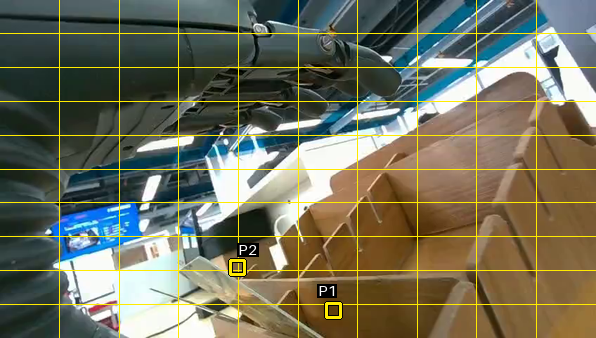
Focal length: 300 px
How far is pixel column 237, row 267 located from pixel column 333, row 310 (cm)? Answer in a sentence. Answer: Measured point to point, pixel column 237, row 267 and pixel column 333, row 310 are 103 centimeters apart.
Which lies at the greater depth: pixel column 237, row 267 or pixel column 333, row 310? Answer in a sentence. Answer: Out of pixel column 237, row 267 and pixel column 333, row 310, the one further from the camera is pixel column 237, row 267.
